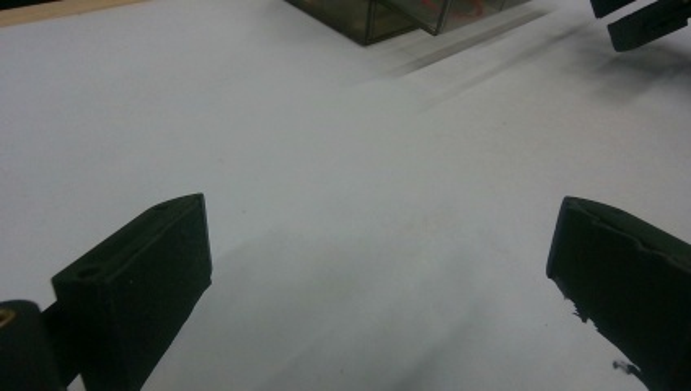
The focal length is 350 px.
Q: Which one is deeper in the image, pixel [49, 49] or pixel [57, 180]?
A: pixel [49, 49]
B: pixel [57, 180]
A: A
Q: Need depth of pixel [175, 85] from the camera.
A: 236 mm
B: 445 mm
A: A
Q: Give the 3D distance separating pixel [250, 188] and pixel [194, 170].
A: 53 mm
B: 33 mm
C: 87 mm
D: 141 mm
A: B
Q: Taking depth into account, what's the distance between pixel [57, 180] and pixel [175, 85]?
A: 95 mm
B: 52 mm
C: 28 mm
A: A
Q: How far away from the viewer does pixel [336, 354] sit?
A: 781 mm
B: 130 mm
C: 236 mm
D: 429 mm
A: B
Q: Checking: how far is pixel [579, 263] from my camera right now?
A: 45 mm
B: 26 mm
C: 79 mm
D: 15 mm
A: C
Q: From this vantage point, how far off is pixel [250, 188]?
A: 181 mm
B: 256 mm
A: A
